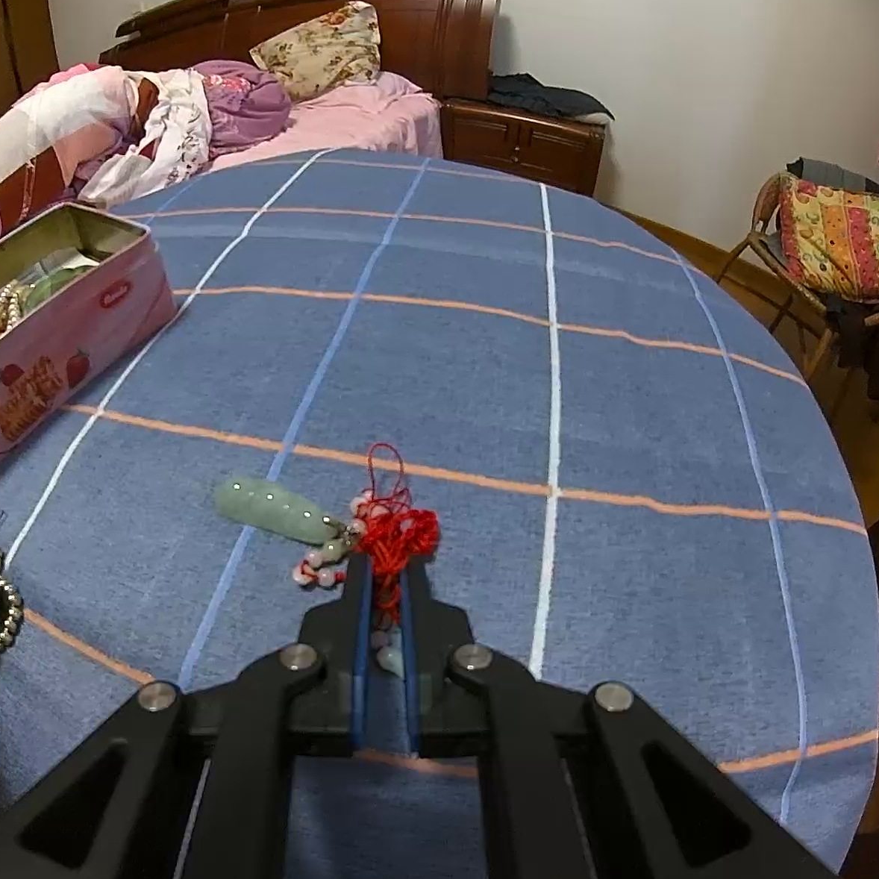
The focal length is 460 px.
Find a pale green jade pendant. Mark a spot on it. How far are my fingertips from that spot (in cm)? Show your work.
Where the fingertips would meet: at (384, 579), depth ≈ 12.9 cm
Pale green jade pendant: at (260, 504), depth ≈ 14.0 cm
Forward = object depth − fingertip depth = 14.0 − 12.9 = 1.1 cm
Right of the fingertips ≈ -3.9 cm
Down from the fingertips ≈ -2.1 cm
Distance = √(forward² + right² + down²) = √(1.1² + (-3.9)² + (-2.1)²) = 4.6 cm
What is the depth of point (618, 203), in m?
1.479
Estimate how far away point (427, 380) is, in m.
0.174
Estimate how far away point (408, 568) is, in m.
0.111
